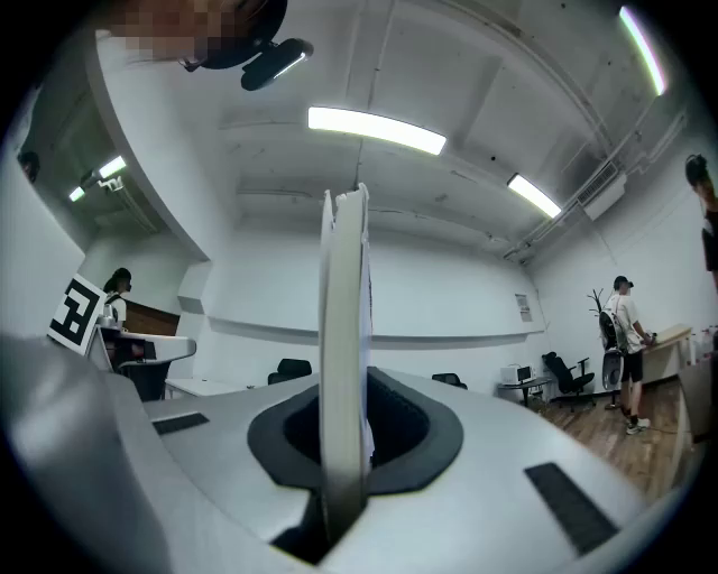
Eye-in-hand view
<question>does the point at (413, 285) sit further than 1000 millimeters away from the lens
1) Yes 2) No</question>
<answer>1</answer>
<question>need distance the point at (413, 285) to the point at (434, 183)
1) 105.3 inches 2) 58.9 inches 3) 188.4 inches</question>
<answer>2</answer>
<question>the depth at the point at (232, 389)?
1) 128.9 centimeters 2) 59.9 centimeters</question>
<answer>1</answer>
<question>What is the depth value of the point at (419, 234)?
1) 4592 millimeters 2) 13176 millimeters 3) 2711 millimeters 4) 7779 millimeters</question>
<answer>3</answer>
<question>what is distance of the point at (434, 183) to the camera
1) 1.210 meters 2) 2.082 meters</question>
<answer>2</answer>
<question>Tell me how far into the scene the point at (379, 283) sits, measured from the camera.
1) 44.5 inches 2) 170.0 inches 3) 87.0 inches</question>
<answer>3</answer>
